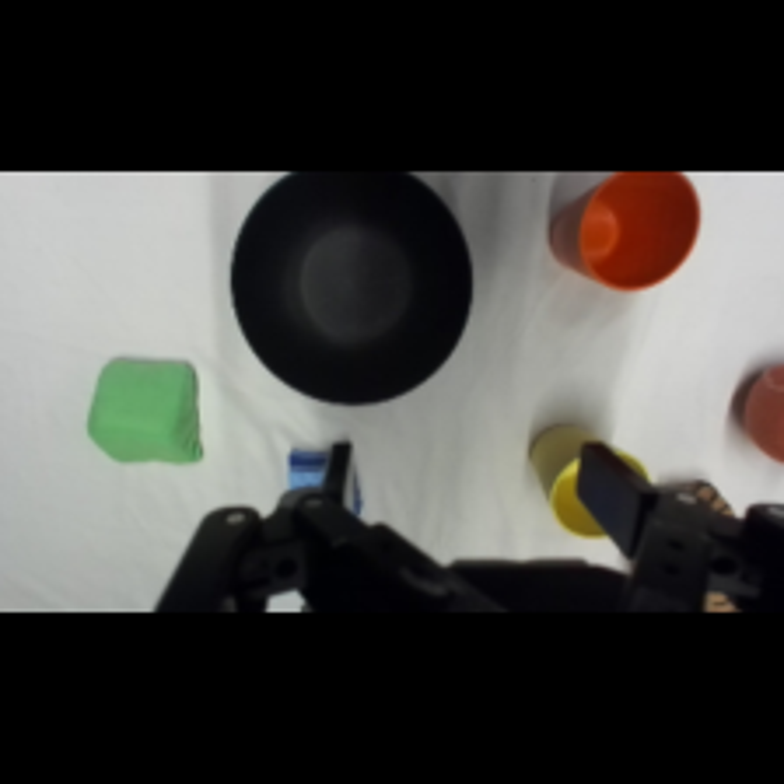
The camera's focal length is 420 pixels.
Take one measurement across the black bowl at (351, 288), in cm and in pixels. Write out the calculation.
Physical size ~ 17.0 cm
Edge pixels: (236, 288), (470, 288)
Size in pixels = 470 - 236 = 234 px
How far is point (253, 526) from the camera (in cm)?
10.0
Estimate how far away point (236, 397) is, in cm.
39.2
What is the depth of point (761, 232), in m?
0.36
